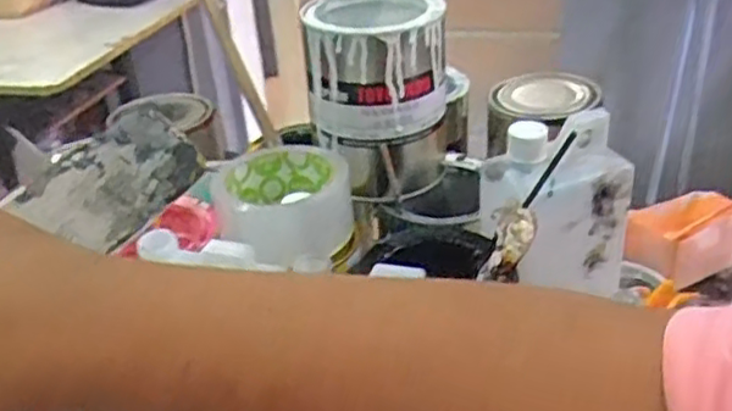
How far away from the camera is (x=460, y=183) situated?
68.5cm

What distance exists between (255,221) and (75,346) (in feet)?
1.076

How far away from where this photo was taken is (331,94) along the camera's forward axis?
573mm

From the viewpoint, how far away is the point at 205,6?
6.781 ft

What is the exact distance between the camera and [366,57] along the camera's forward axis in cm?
54.3

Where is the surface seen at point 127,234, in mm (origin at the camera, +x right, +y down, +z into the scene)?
(-89, 11, 293)

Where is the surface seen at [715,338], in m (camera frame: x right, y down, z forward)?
(0.130, 0.049, 0.285)

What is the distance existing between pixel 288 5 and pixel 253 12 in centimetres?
10.4

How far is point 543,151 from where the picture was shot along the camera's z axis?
526 millimetres

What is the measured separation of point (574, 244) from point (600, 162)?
0.204 ft

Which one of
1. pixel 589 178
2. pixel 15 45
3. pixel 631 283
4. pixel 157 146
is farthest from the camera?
pixel 15 45

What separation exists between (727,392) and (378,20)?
0.447m

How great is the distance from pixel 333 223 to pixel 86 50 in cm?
133.0

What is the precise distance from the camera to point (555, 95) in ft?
2.477

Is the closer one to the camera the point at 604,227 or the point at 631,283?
the point at 604,227

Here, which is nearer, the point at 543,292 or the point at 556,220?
the point at 543,292

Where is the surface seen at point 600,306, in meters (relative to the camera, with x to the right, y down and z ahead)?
(0.091, 0.039, 0.298)

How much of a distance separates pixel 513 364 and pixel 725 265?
58.1 centimetres

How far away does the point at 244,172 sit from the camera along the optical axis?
1.898 ft

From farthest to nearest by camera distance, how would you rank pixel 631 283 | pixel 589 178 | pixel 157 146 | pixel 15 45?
pixel 15 45 > pixel 631 283 > pixel 589 178 > pixel 157 146

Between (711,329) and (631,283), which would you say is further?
(631,283)

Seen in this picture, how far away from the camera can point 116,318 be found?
20.9 centimetres

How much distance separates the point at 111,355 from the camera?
0.679ft
